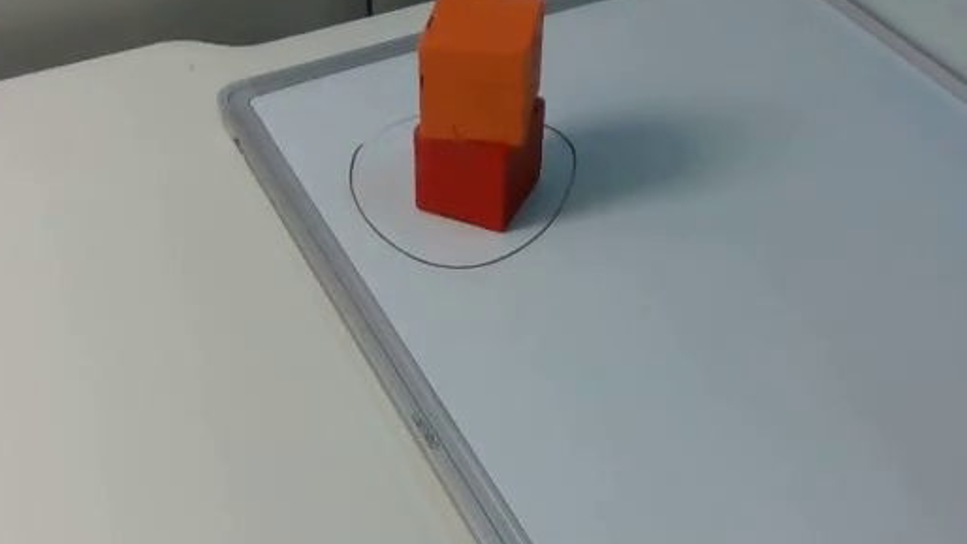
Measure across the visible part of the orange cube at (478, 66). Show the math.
True size ≈ 5.5 cm
Edges: (419, 63), (539, 71)
Size in the image = √((539 − 419)² + (71 − 63)²) = 120 px
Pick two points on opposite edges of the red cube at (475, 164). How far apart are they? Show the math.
True size ≈ 6.7 cm
Edges: (416, 164), (540, 164)
Size in the image = 540 − 416 = 124 px
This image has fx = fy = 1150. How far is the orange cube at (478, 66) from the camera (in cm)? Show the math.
Depth = focal length × true size / size in the image = 1150 × 5.5 / 120 = 52.7 cm
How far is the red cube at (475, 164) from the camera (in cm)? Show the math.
Depth = focal length × true size / size in the image = 1150 × 6.7 / 124 = 62.1 cm
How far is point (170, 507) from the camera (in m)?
0.493
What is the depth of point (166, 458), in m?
0.512
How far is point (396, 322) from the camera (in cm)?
55.4
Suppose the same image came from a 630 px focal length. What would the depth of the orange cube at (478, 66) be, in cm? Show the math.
Depth = focal length × true size / size in the image = 630 × 5.5 / 120 = 28.9 cm
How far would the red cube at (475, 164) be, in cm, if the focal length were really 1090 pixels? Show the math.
Depth = focal length × true size / size in the image = 1090 × 6.7 / 124 = 58.9 cm
